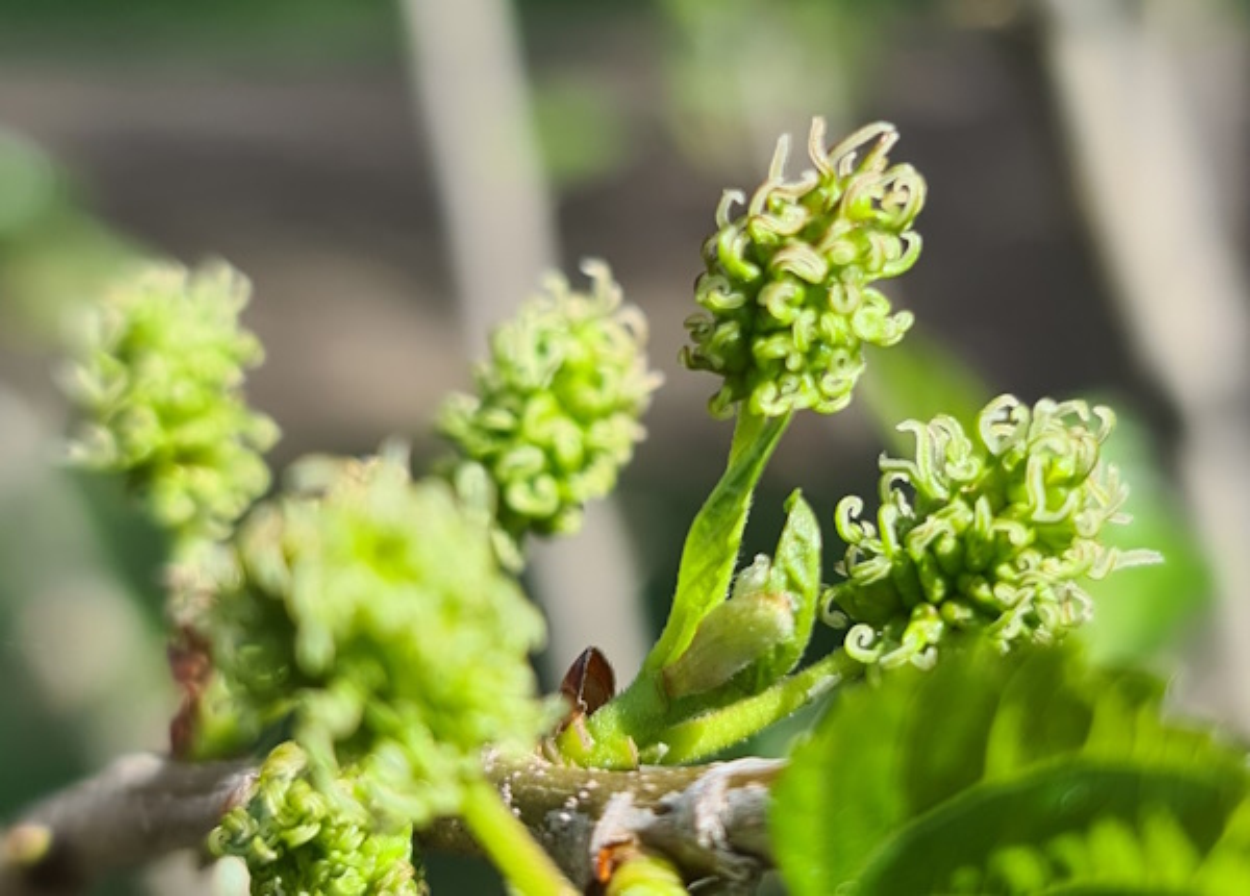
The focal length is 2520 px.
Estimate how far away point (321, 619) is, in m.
0.072
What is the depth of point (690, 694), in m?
0.091
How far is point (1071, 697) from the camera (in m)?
0.076
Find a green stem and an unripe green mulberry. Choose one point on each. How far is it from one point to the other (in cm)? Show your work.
Green stem: at (686, 603), depth ≈ 9.1 cm
Unripe green mulberry: at (380, 636), depth ≈ 7.3 cm
Difference across the image ≈ 0.9 cm
Depth difference = 9.1 − 7.3 = 1.8 cm
Straight-line distance = √(difference across the image² + depth difference²) = √(0.9² + 1.8²) = 2.0 cm
